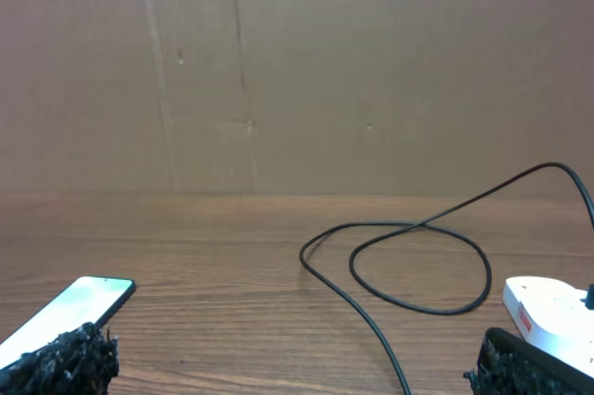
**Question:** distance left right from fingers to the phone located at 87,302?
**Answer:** Left: 22.3 centimetres

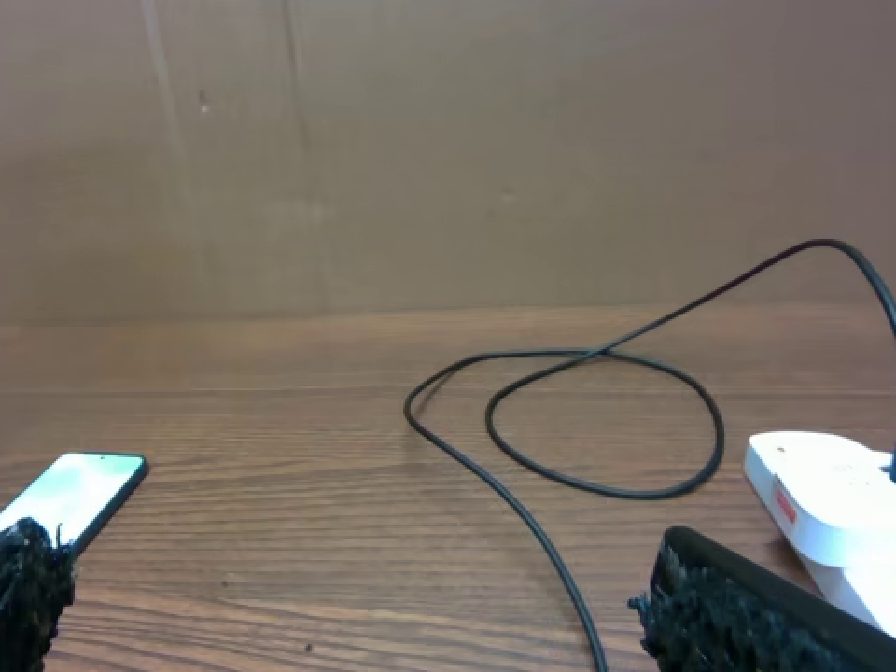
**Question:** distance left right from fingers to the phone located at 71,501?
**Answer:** Left: 19.6 centimetres

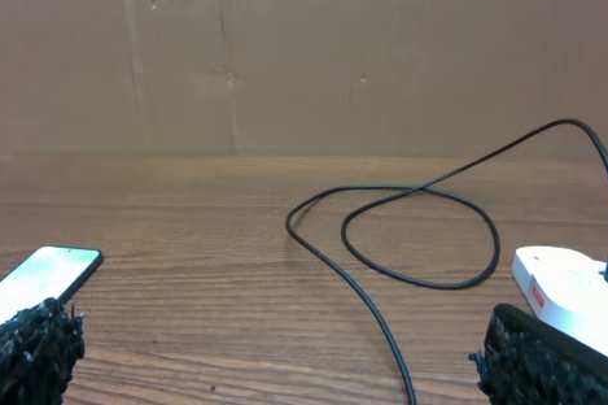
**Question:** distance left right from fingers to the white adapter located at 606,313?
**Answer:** Right: 20.6 centimetres

